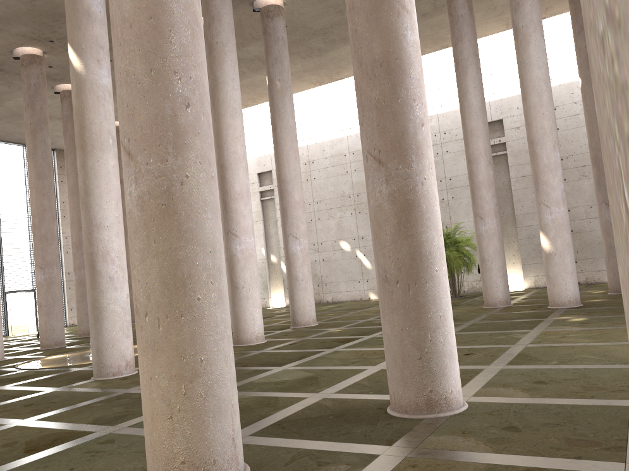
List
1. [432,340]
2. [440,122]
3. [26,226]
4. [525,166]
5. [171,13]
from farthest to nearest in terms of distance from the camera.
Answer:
[26,226], [440,122], [525,166], [432,340], [171,13]

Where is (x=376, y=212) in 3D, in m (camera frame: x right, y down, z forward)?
(0.69, -0.26, 6.21)

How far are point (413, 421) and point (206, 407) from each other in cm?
236

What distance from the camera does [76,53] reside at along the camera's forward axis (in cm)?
1130

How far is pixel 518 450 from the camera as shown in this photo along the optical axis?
4.62 m

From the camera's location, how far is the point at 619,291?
56.5 feet

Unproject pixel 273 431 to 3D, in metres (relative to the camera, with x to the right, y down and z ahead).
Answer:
(-0.44, 2.08, 5.95)

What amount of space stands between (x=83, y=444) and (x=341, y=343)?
708 centimetres

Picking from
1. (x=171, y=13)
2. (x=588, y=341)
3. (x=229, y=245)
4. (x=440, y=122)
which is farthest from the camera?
(x=440, y=122)

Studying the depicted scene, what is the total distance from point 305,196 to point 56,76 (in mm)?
12714

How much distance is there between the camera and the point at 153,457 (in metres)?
4.48

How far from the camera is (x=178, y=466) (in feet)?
14.4

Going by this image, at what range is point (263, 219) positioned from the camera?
30704 millimetres

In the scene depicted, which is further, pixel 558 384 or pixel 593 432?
pixel 558 384

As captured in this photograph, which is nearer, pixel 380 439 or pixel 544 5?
pixel 380 439

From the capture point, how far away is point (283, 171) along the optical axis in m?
17.6

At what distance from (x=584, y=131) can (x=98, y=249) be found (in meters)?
19.5

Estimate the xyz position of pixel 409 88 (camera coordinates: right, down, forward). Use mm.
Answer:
(1045, -1609, 6137)

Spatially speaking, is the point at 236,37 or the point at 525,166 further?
the point at 525,166

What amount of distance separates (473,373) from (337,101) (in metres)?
22.2

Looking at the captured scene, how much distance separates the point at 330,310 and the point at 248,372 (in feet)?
44.7

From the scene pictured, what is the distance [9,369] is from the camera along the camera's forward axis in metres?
14.1

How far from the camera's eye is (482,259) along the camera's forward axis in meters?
17.3
